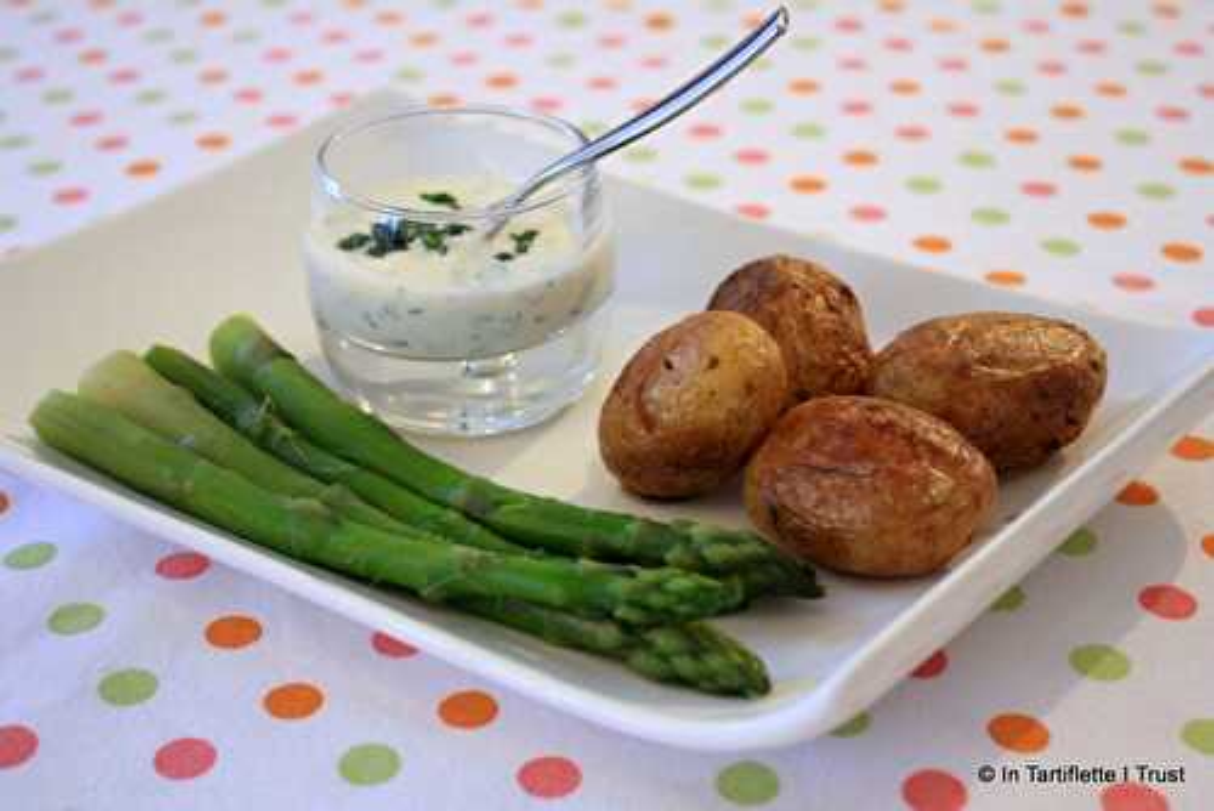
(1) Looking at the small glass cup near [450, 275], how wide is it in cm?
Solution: about 7.0cm
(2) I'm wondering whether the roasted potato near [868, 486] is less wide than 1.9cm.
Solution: nope
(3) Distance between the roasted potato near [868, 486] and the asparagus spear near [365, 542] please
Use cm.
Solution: about 9.9cm
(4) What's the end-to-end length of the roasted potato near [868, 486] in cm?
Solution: about 4.9cm
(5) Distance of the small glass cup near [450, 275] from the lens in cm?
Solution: about 53.2cm
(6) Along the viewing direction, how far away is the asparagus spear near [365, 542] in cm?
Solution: about 47.1cm
